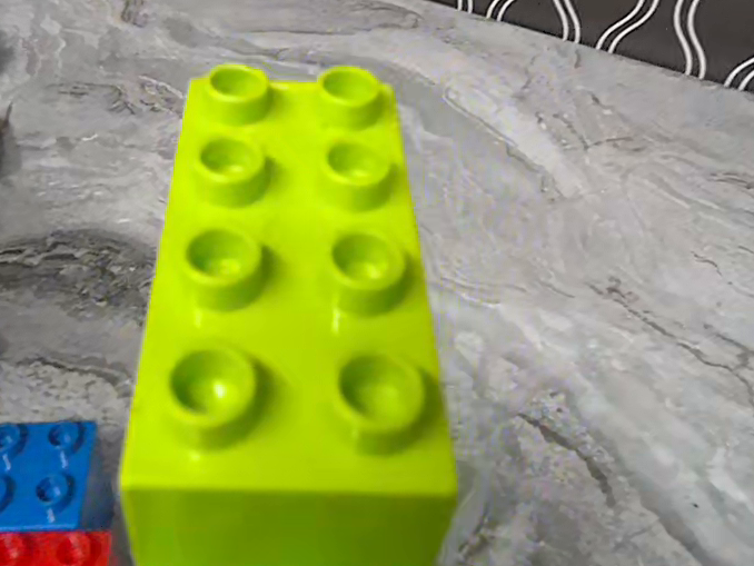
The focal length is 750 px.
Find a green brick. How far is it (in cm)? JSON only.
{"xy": [289, 463], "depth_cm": 7.1}
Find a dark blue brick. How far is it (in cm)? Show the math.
Pixel: (30, 490)
Opposite edges: (11, 425), (39, 529)
Apparent size = √((39 − 11)² + (529 − 425)²) = 108 px
True size ≈ 2.8 cm
Depth = focal length × true size ÷ apparent size = 750 × 2.8 ÷ 108 = 19.4 cm
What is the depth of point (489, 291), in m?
0.31
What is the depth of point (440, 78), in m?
0.45
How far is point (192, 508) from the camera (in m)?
0.07
